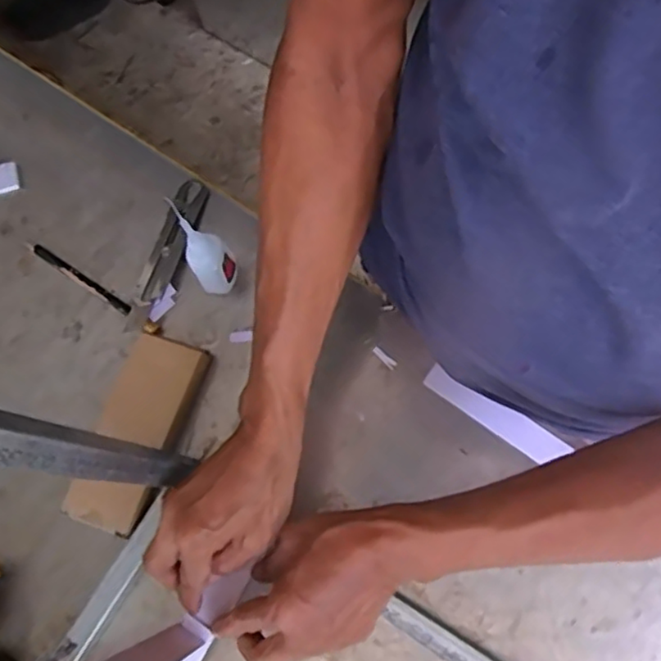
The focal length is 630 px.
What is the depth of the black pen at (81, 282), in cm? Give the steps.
Edge pixels: (31, 244), (130, 312)
Actual size across the line of sight: about 10.9 cm
Apparent size = sqrt((130 - 31)^2 + (312 - 244)^2) = 120 px
Depth = focal length * actual size / apparent size = 630 * 10.9 / 120 = 57.2 cm
